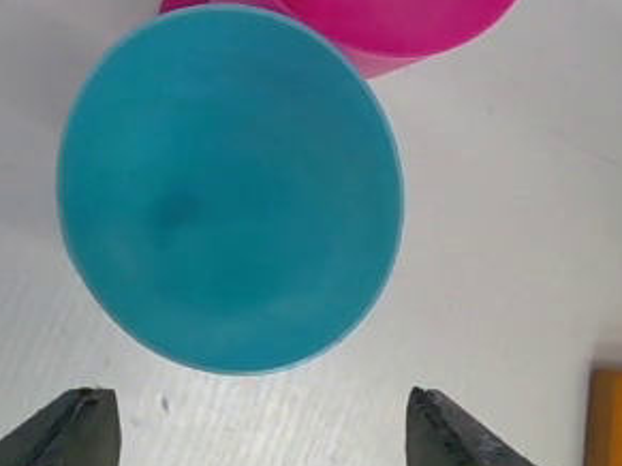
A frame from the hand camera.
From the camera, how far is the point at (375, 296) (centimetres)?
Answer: 23 centimetres from the camera.
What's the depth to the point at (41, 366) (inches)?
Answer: Approximately 15 inches.
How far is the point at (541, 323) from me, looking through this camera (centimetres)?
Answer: It's roughly 43 centimetres from the lens.
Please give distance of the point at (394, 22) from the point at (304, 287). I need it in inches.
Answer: That's roughly 3 inches.
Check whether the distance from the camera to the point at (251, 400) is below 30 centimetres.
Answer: No
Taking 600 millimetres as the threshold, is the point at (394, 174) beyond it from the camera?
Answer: No
